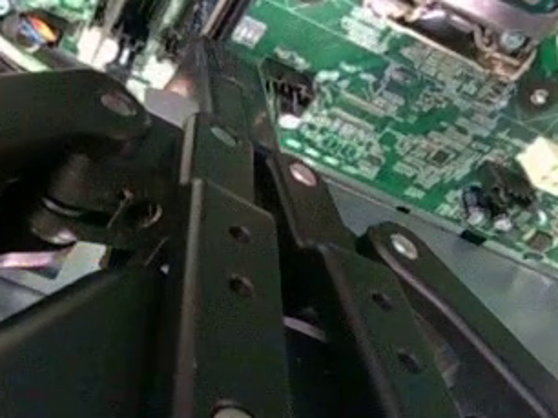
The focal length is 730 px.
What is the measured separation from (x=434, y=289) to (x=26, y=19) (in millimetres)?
130

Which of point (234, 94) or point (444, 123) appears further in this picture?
point (444, 123)

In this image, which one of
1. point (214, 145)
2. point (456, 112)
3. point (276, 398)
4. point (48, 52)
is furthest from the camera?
point (456, 112)

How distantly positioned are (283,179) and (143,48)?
80 millimetres

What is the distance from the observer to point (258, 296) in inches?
3.42

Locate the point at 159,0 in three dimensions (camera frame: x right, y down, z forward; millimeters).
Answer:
(-31, -54, 183)

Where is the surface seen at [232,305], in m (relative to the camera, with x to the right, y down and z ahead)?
(-0.005, 0.011, 0.083)

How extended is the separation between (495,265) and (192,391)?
0.208 metres

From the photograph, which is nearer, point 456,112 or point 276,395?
point 276,395

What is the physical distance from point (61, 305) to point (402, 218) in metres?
0.182

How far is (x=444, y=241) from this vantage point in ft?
0.829

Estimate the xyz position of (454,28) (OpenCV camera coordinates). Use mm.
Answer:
(47, -49, 200)

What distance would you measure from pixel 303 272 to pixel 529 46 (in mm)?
127

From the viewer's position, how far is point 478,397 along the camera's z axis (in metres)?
0.112

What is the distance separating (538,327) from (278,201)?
0.153 metres

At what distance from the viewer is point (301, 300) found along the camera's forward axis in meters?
0.107

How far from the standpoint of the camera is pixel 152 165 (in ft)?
0.384

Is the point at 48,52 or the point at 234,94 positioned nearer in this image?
the point at 234,94

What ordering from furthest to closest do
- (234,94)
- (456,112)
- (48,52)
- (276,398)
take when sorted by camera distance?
1. (456,112)
2. (48,52)
3. (234,94)
4. (276,398)

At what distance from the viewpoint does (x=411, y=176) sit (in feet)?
0.769

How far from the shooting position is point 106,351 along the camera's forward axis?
0.252ft

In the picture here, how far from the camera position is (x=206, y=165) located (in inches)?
4.47

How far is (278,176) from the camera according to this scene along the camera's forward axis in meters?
0.130
